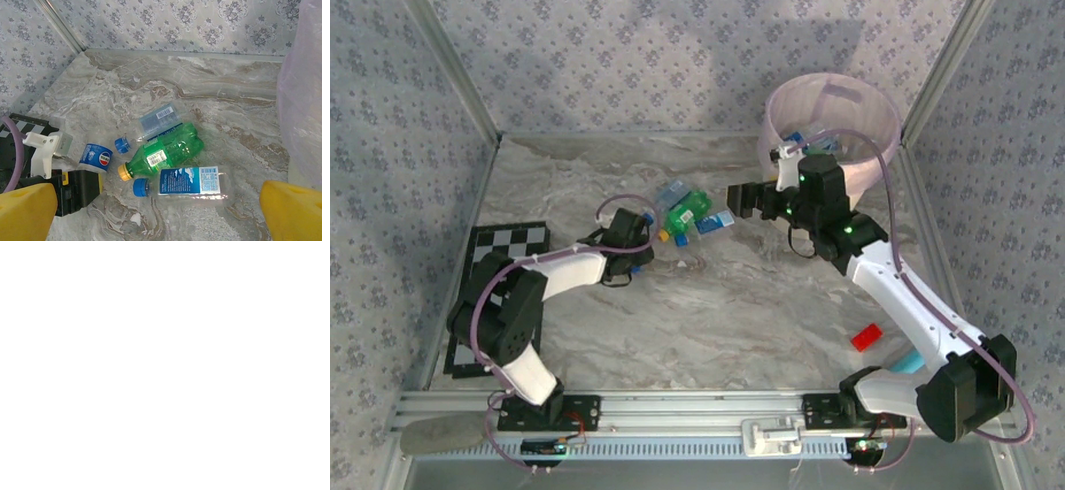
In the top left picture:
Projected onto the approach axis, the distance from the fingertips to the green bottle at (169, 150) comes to 8.7 in.
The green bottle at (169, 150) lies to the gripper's right.
